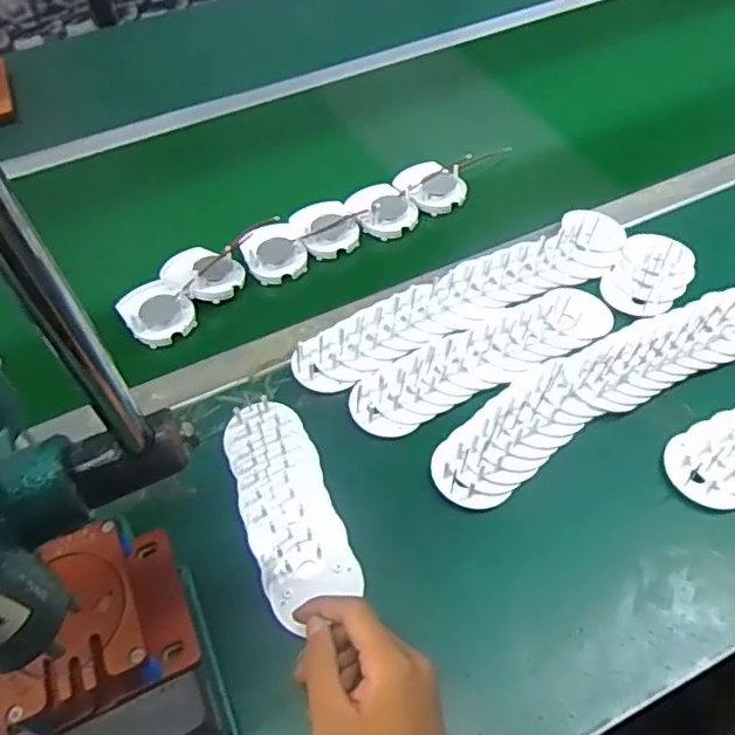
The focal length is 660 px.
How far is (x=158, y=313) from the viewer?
1.999 ft

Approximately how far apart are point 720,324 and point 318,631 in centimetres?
41.2

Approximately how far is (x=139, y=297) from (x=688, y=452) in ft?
1.595

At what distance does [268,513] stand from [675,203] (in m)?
0.517

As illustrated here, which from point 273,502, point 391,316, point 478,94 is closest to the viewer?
point 273,502

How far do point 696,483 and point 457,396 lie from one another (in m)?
0.187

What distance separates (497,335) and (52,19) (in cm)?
183.1

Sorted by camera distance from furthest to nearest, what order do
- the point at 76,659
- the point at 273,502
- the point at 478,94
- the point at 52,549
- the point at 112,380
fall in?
the point at 478,94 > the point at 273,502 > the point at 52,549 > the point at 76,659 > the point at 112,380

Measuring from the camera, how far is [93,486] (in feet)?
0.853

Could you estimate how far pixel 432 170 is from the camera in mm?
723

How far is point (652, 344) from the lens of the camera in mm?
539

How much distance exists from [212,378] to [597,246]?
1.259 ft

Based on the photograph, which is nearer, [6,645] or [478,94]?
[6,645]

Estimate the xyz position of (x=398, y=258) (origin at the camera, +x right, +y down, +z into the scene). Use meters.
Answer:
(0.034, -0.122, 0.722)

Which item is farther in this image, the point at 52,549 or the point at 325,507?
the point at 325,507

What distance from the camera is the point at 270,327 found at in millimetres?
660

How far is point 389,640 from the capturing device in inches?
14.75

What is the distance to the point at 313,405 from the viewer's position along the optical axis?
21.93 inches

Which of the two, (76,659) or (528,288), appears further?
(528,288)

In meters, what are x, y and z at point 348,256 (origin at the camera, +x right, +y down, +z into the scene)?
(-0.021, -0.116, 0.676)

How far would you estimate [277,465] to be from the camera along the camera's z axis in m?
0.499

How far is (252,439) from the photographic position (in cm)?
51.4

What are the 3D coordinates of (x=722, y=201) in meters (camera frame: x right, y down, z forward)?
(0.362, -0.171, 0.672)
